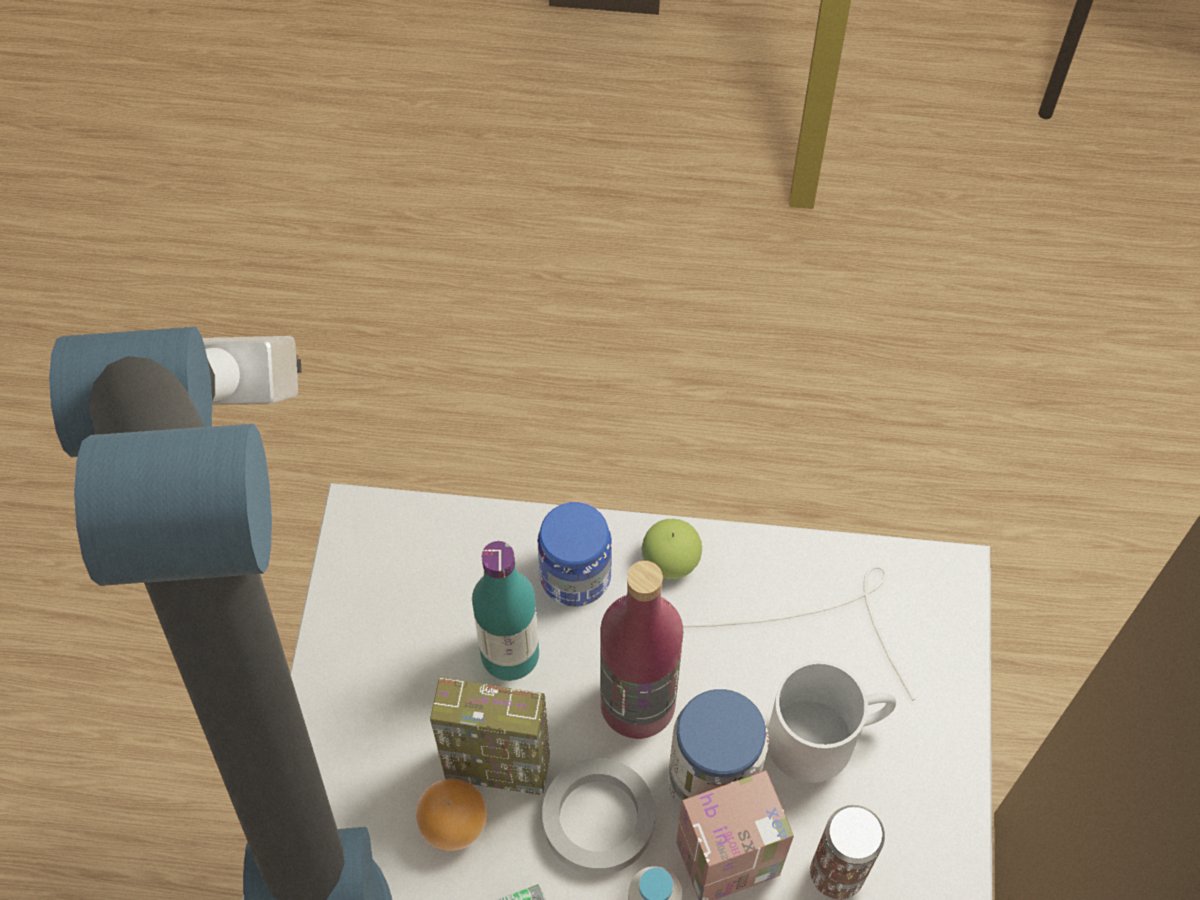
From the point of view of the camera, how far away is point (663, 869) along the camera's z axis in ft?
4.927

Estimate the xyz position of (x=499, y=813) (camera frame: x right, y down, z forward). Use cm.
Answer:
(-9.8, 35.3, 163.0)

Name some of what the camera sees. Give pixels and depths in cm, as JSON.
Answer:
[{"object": "box", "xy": [491, 735], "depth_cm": 150.5}]

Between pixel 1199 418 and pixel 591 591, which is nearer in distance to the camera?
pixel 591 591

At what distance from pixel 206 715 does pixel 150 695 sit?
1.537 meters

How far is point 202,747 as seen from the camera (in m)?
2.617

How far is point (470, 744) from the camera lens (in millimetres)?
1537

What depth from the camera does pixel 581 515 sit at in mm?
1671

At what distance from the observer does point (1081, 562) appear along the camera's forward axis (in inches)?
109.05

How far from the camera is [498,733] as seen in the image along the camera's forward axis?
4.913 ft

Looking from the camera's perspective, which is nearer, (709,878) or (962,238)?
(709,878)

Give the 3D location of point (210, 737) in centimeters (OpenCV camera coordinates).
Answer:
(-28.4, 21.0, 122.6)

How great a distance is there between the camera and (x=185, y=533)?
101.1cm

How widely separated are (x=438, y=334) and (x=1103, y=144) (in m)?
1.318

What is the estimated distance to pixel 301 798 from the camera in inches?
51.58

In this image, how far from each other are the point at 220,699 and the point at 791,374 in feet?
6.237

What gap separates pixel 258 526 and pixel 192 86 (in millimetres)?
2418
